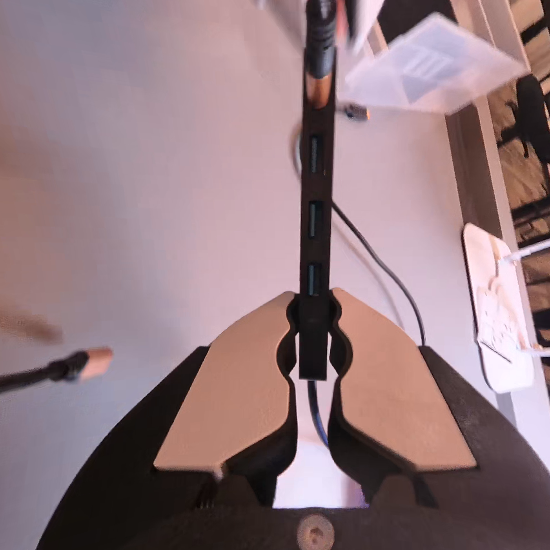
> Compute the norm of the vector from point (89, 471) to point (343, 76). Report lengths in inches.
13.2
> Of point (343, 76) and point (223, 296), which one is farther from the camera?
point (343, 76)
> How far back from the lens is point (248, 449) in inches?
2.5
